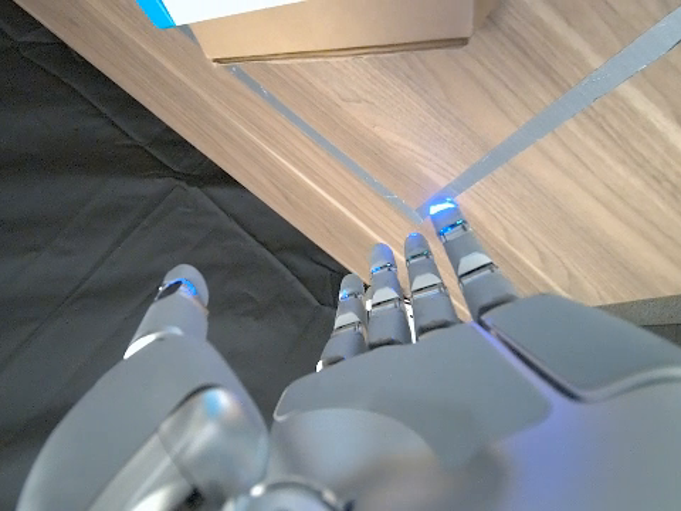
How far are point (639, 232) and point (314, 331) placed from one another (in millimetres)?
550

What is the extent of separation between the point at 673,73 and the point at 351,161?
0.961 ft

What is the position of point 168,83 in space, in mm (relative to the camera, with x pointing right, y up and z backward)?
(-302, 275, -535)

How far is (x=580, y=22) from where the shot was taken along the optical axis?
0.756ft

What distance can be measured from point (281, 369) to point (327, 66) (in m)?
0.536

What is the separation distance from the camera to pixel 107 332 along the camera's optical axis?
560 mm

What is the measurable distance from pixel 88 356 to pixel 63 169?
13.56 inches

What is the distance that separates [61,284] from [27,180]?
0.650ft

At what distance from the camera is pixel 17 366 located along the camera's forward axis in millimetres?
499

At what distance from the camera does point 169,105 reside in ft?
1.936

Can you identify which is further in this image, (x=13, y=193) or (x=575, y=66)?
(x=13, y=193)

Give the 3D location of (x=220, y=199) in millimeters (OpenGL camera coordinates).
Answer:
(-272, 115, -691)

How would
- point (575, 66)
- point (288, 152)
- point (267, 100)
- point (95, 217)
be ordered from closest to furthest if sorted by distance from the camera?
point (575, 66), point (267, 100), point (288, 152), point (95, 217)

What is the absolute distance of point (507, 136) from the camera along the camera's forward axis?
0.311 meters

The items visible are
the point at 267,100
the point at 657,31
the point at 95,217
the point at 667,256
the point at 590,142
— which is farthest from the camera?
the point at 95,217

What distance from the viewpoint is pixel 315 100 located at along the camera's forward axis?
39.5cm

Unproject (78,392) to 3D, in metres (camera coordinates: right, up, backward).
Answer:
(-0.480, -0.230, -0.524)

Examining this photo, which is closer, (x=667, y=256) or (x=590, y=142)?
(x=590, y=142)

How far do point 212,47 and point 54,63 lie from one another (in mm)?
570

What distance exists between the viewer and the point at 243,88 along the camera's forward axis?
1.468ft

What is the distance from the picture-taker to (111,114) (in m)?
0.640

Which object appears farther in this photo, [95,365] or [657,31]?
[95,365]

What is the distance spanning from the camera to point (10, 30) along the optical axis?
60.5 cm
